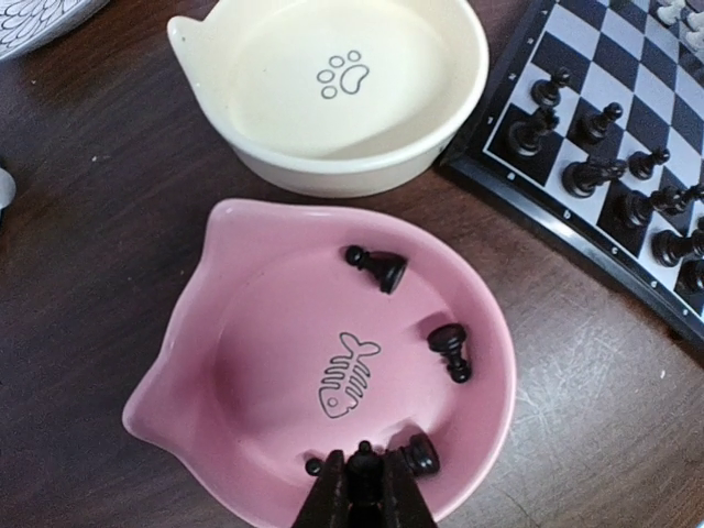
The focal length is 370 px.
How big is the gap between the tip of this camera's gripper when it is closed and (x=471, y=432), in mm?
60

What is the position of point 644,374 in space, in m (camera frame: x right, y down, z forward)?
(0.158, 0.056, 0.161)

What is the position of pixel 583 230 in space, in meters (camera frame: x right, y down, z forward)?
(0.102, -0.020, 0.149)

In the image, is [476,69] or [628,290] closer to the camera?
[476,69]

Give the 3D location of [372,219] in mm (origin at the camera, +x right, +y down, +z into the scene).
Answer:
(3, -19, 125)

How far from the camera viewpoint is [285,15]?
0.158 metres

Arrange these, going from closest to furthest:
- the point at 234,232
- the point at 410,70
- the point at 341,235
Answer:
1. the point at 234,232
2. the point at 341,235
3. the point at 410,70

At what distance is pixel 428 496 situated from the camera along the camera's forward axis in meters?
0.126

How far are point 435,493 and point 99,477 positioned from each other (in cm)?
17.8

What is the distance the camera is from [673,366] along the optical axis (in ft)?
0.531

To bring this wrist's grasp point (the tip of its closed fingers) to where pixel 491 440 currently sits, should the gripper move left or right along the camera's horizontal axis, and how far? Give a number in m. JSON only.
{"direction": "right", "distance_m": 0.046}

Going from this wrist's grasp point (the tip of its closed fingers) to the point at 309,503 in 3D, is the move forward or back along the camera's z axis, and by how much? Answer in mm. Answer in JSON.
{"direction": "back", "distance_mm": 26}

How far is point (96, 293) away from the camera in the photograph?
0.158 metres

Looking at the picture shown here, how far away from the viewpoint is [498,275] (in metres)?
0.163

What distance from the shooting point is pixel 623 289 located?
15.6cm

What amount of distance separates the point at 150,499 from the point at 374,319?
15.5 centimetres

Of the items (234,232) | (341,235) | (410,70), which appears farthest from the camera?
(410,70)

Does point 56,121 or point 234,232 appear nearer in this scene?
point 234,232

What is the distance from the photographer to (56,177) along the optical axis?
0.162 meters

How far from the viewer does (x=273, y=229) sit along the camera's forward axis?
12.2 centimetres

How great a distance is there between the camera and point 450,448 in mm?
138

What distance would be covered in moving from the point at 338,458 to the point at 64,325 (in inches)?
6.76

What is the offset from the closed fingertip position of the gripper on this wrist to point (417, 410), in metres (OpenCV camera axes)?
(0.022, 0.004, 0.055)

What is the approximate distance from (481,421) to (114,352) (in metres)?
0.174

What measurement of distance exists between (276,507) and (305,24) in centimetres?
22.1

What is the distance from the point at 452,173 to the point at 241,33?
12.6 cm
